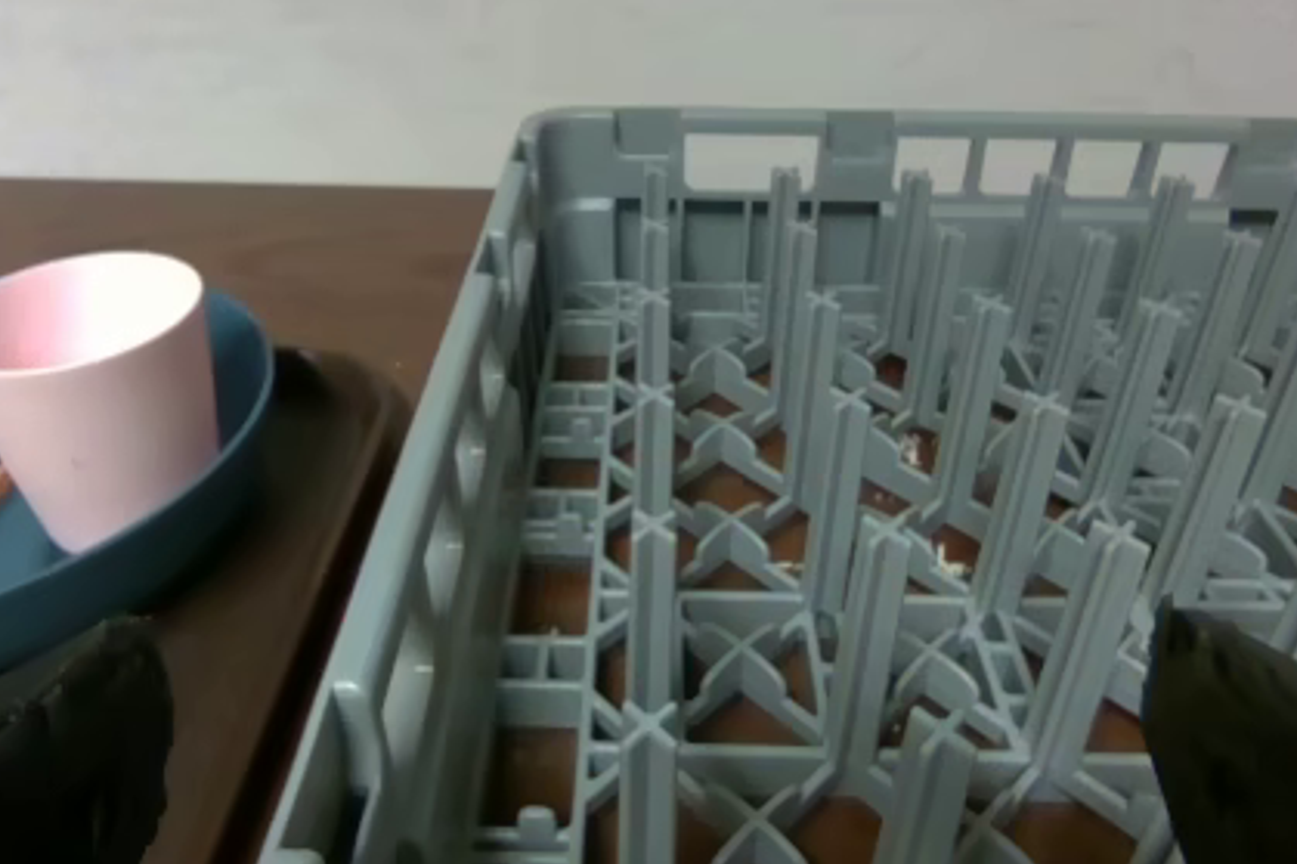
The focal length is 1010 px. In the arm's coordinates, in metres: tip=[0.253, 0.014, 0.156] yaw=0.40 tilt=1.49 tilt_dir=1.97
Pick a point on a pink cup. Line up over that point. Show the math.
Pink cup: pixel (91, 373)
Going straight down, the gripper lands: below the picture
Offset right in the picture ≈ -0.157 m
Offset up in the picture ≈ 0.176 m
Picture right, in the arm's axes = (cos(yaw), sin(yaw)) = (cos(0.40), sin(0.40)) = (0.921, 0.389)
Picture up, in the arm's axes = (-sin(yaw), cos(yaw)) = (-0.389, 0.921)
Move = offset right * picture right + offset up * picture up = -0.157 * (0.921, 0.389) + 0.176 * (-0.389, 0.921) = (-0.213, 0.101) m
Target = tip + move = (0.253, 0.014) + (-0.213, 0.101) = (0.040, 0.115) m
Length of the move = sqrt((-0.213)^2 + 0.101^2) = 0.236 m
Lined up before the move (within 0.02 m)? 0.236 >= 0.02, so no
